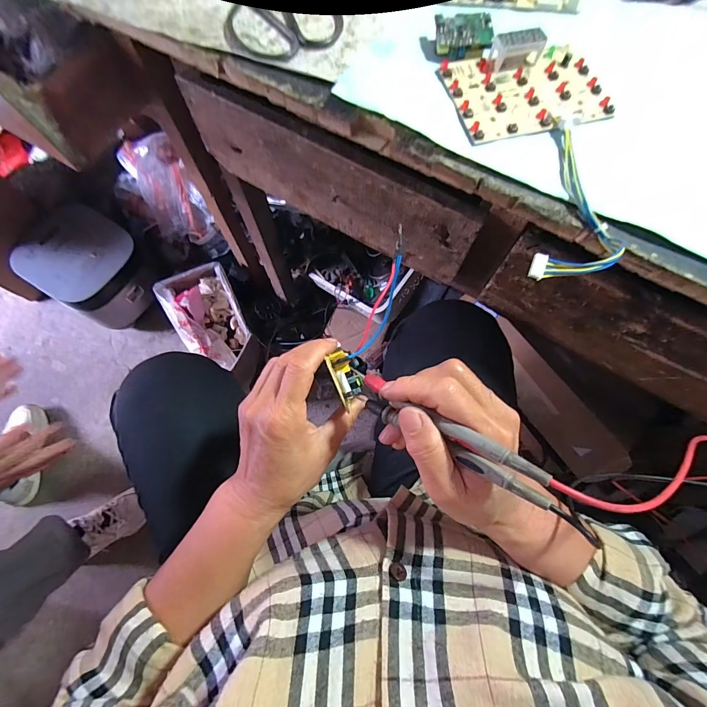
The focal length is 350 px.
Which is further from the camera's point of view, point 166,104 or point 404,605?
point 166,104

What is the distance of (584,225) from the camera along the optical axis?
26.1 cm

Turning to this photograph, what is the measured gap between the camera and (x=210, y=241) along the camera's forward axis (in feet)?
3.409

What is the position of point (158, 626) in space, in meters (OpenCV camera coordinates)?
(-0.141, 0.196, 0.249)

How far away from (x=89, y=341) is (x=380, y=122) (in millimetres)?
1206

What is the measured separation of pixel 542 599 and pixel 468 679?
0.079 metres

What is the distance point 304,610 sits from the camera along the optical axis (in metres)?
0.219

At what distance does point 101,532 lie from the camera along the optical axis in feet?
2.773

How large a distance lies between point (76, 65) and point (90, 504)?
1102 mm

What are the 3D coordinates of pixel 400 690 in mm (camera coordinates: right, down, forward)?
(26, 188, 193)

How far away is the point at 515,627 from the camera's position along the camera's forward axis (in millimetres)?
215

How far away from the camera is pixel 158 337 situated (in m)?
1.105

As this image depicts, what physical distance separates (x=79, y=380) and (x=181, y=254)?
1.660ft

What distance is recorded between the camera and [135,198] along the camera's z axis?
39.78 inches

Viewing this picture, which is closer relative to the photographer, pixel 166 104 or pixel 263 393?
pixel 263 393

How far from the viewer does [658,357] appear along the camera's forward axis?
1.214 ft

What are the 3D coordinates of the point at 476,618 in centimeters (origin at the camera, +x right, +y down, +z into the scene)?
(7.8, 16.7, 21.8)

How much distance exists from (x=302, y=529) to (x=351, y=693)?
18.5cm

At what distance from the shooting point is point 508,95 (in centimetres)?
28.8

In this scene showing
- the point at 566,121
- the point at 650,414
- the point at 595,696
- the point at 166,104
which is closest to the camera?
the point at 595,696

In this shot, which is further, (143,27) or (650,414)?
(650,414)

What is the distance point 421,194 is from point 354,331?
56.5 centimetres

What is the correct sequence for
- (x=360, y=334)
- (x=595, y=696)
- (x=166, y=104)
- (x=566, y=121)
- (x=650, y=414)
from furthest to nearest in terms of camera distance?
(x=360, y=334) → (x=650, y=414) → (x=166, y=104) → (x=566, y=121) → (x=595, y=696)
